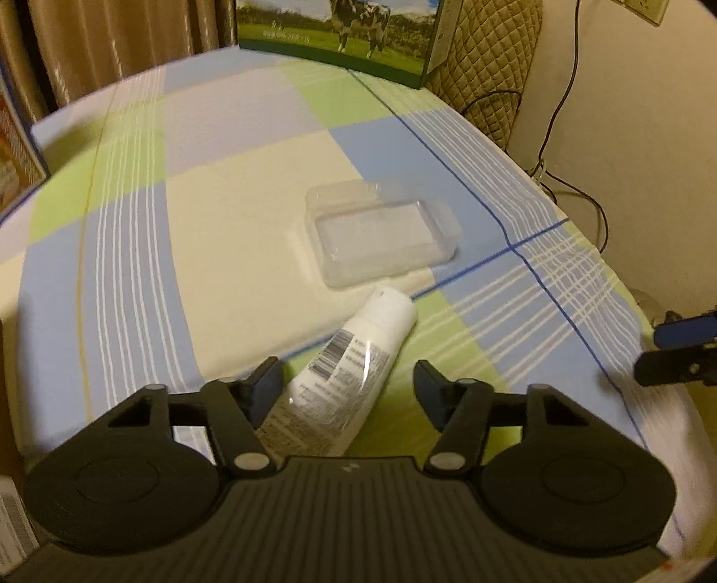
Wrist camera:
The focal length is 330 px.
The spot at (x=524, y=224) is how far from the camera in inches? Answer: 9.3 inches
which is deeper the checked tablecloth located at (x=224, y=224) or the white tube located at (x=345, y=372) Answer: the checked tablecloth
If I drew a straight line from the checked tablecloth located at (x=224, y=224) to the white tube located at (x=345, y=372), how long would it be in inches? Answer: 5.2 inches
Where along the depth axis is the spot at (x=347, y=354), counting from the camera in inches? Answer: 5.6 inches
